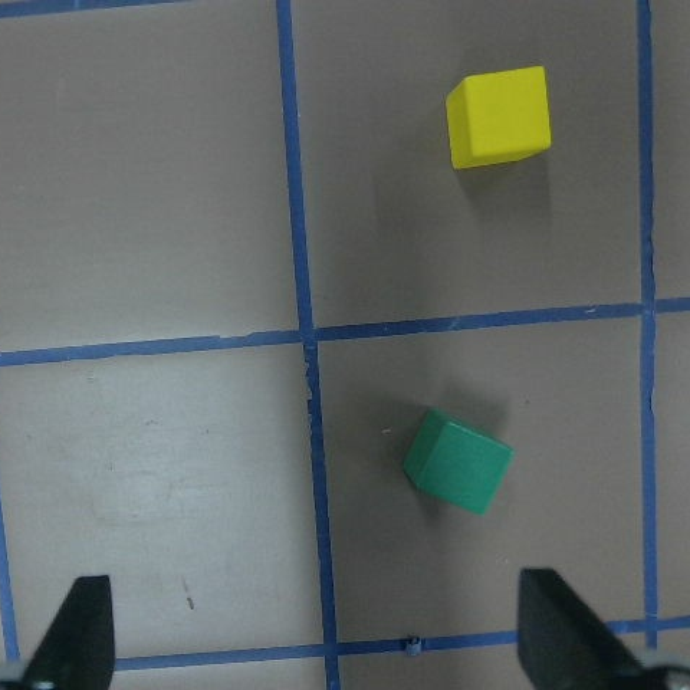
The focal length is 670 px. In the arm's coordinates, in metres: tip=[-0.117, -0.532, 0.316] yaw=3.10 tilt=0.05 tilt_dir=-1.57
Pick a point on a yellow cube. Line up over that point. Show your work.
Yellow cube: pixel (499, 108)
Going straight down, the gripper lands at: (280, 399)
Offset right in the image ≈ 0.139 m
Offset up in the image ≈ 0.187 m
Image right, in the arm's axes = (cos(yaw), sin(yaw)) = (cos(3.10), sin(3.10)) = (-0.999, 0.042)
Image up, in the arm's axes = (-sin(yaw), cos(yaw)) = (-0.042, -0.999)
Move = offset right * image right + offset up * image up = 0.139 * (-0.999, 0.042) + 0.187 * (-0.042, -0.999) = (-0.147, -0.181) m
New position = tip + move = (-0.117, -0.532) + (-0.147, -0.181) = (-0.264, -0.713) m
Length of the move = sqrt((-0.147)^2 + (-0.181)^2) = 0.233 m
Already lined up (within 0.02 m)? 0.233 >= 0.02, so no
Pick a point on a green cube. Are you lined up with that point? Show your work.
Green cube: pixel (453, 460)
Going straight down, the gripper lands at: (280, 399)
Offset right in the image ≈ 0.112 m
Offset up in the image ≈ -0.036 m
Image right, in the arm's axes = (cos(yaw), sin(yaw)) = (cos(3.10), sin(3.10)) = (-0.999, 0.042)
Image up, in the arm's axes = (-sin(yaw), cos(yaw)) = (-0.042, -0.999)
Move = offset right * image right + offset up * image up = 0.112 * (-0.999, 0.042) + (-0.036) * (-0.042, -0.999) = (-0.110, 0.041) m
New position = tip + move = (-0.117, -0.532) + (-0.110, 0.041) = (-0.227, -0.491) m
Length of the move = sqrt((-0.110)^2 + 0.041^2) = 0.117 m
Lined up (within 0.02 m)? 0.117 >= 0.02, so no
